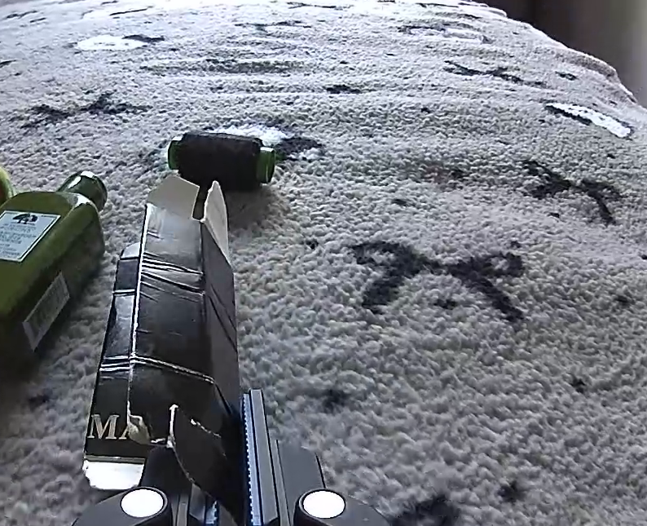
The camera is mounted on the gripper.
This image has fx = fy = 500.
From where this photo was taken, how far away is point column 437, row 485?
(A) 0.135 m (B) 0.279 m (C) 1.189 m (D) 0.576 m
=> A
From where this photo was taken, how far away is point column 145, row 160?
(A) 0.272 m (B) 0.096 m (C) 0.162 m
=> A
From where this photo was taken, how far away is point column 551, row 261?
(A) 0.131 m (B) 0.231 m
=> B
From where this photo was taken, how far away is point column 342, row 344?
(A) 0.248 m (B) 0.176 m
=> B
